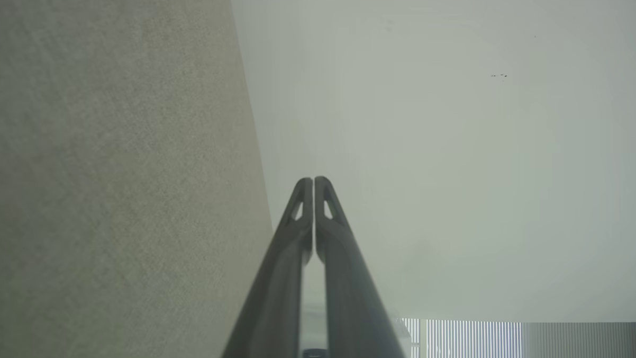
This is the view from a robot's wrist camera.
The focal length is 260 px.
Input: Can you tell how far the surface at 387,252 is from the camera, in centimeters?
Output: approximately 92.0 centimeters
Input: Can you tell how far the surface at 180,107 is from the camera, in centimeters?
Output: approximately 21.1 centimeters
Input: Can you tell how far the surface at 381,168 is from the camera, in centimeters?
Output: approximately 70.3 centimeters
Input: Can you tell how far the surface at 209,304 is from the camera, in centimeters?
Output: approximately 27.1 centimeters
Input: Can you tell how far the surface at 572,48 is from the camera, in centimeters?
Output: approximately 47.9 centimeters
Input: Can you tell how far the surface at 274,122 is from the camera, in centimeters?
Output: approximately 64.3 centimeters
